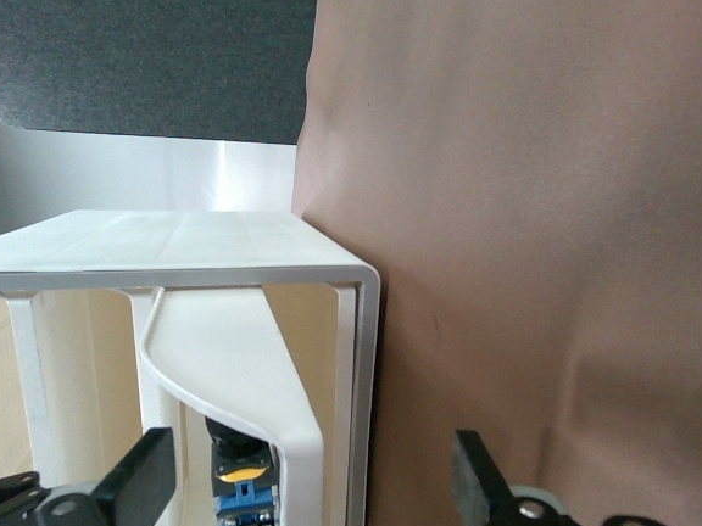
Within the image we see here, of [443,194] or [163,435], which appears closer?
[163,435]

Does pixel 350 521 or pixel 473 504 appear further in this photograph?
pixel 350 521

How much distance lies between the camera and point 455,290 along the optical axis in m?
0.232

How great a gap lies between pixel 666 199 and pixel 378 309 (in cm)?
22.2

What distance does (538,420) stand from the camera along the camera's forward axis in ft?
0.554

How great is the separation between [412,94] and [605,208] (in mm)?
175

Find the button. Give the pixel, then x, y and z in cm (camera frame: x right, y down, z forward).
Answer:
[241,485], at (-4.9, 10.0, 20.7)

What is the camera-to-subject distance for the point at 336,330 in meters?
0.342

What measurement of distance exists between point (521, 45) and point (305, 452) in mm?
168

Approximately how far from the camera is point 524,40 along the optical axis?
0.596ft

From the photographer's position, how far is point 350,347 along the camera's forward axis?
1.094ft

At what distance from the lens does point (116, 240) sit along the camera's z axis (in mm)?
367

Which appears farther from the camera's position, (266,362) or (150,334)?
(150,334)

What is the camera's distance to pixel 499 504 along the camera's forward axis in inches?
4.37

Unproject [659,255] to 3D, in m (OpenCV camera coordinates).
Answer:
(0.080, -0.002, 0.124)

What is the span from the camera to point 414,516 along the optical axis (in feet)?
0.896

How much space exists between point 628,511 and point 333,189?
0.398 m

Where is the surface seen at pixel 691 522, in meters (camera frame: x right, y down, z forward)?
(0.082, 0.063, 0.113)
